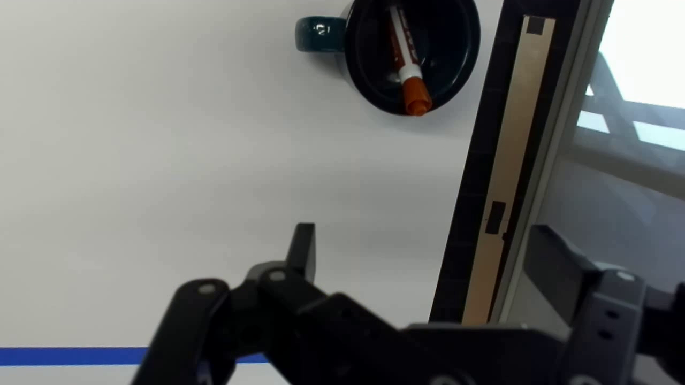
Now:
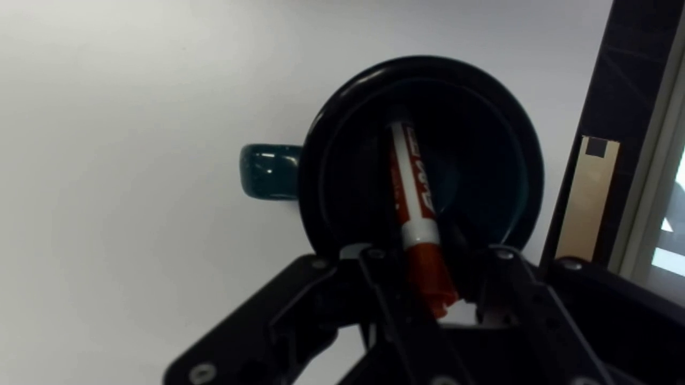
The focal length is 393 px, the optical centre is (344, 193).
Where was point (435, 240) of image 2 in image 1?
[420, 76]
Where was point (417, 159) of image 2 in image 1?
[407, 30]
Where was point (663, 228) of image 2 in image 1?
[587, 93]
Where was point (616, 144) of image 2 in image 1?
[552, 21]
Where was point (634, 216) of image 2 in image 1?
[565, 86]
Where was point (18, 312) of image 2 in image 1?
[141, 167]
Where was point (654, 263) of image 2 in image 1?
[578, 124]
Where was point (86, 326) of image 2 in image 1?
[190, 172]
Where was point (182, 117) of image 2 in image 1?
[236, 16]
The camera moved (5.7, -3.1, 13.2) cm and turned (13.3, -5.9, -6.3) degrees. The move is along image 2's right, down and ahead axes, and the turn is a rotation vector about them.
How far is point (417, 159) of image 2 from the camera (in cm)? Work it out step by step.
Match in image 1: (407, 30)
Lens distortion: small
Corrected for the turn = (407, 30) rotated by (-13.3, 5.9, 6.3) degrees = (456, 136)
Disparity in x = 456 - 417 = 39 px
Pixels from centre = 456 - 344 = 112 px
Depth = (focal length · move right - pixels from centre · move ahead) / disparity = (393 · 5.7 - 112 · 13.2) / 39 = (2240.1 - 1478.4) / 39 = 761.7 / 39 = 19.5 cm
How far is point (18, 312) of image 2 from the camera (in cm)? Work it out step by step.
Match in image 1: (141, 167)
Lens distortion: small
Corrected for the turn = (141, 167) rotated by (-13.3, 5.9, 6.3) degrees = (188, 239)
Disparity in x = 188 - 18 = 170 px
Pixels from centre = 188 - 344 = -156 px
Depth = (focal length · move right - pixels from centre · move ahead) / disparity = (393 · 5.7 - (-156) · 13.2) / 170 = (2240.1 - (-2059.2)) / 170 = 4299.3 / 170 = 25.3 cm
